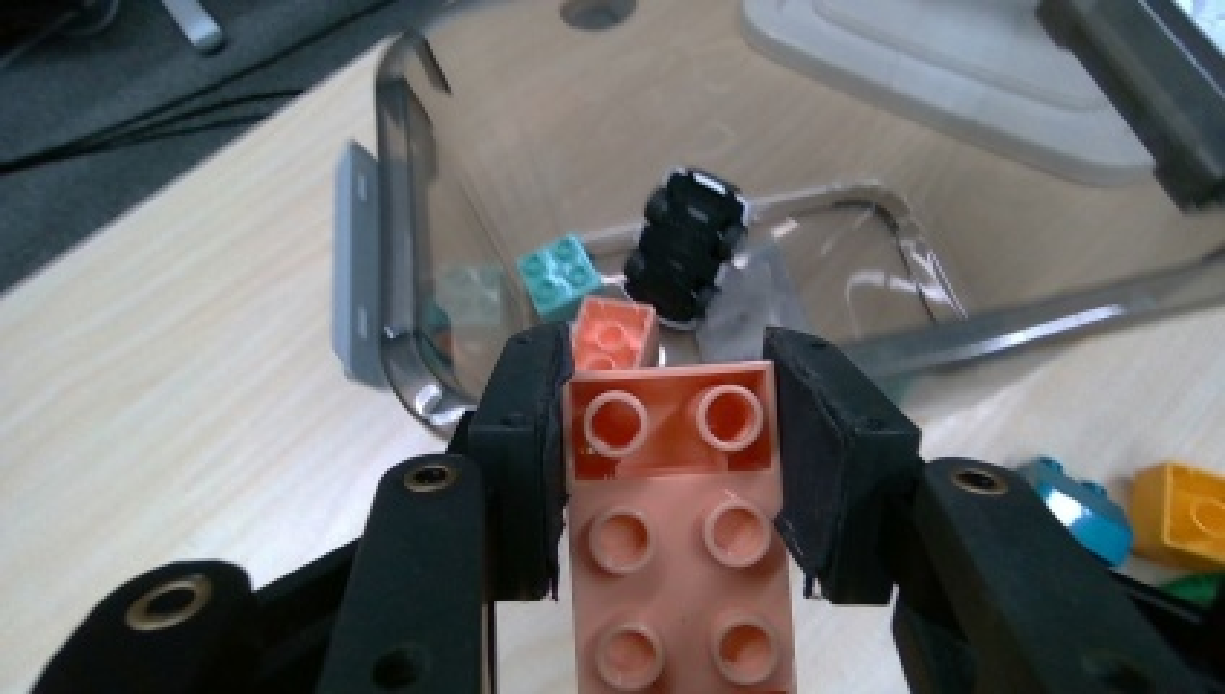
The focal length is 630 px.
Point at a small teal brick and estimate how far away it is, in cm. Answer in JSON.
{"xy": [559, 276], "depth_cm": 28.8}
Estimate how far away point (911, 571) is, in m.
0.07
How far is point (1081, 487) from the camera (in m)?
0.23
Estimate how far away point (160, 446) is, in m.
0.29
